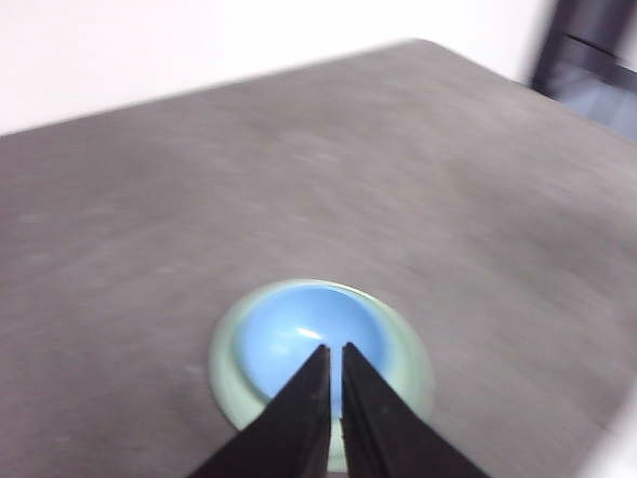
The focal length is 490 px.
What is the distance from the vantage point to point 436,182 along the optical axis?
0.76 m

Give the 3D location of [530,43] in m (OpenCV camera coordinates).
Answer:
(0.697, -0.643, 1.601)

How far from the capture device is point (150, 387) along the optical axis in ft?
1.51

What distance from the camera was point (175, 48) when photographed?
32.12 inches

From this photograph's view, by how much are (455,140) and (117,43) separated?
0.56 metres

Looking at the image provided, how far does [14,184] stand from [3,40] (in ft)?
0.61

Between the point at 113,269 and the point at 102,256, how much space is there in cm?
2.6

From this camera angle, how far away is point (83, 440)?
41.9 centimetres

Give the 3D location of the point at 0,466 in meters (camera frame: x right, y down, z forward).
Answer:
(-0.252, 0.181, 0.397)

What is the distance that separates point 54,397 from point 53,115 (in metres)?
0.48

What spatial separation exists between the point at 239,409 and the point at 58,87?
1.838 ft

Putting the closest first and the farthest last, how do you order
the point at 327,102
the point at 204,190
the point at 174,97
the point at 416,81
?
the point at 204,190 < the point at 174,97 < the point at 327,102 < the point at 416,81

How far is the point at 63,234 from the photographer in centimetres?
59.1

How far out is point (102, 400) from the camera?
44.7 cm

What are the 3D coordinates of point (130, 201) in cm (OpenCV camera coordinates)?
(-24.2, -4.8, 64.4)

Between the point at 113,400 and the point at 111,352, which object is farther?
the point at 111,352

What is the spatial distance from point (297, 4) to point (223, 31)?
0.545ft

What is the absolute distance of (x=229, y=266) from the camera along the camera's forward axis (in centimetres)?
58.1

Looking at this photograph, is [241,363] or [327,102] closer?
[241,363]

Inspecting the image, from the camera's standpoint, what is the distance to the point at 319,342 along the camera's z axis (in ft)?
1.65

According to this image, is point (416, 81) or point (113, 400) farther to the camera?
point (416, 81)

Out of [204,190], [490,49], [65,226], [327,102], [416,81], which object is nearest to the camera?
[65,226]

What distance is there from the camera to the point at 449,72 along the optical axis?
106.1 centimetres
